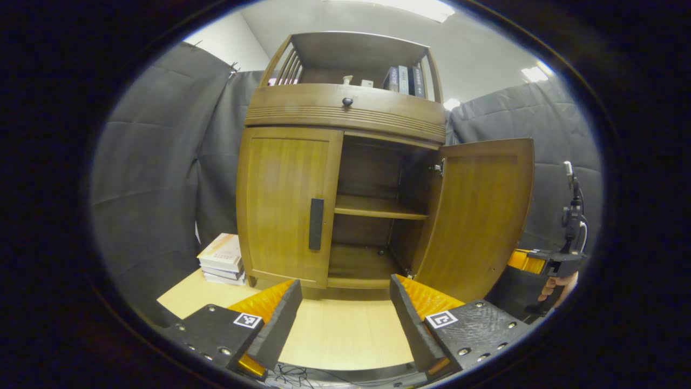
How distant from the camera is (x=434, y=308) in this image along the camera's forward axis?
7.2 centimetres

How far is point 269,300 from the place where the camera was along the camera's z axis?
8.4 cm
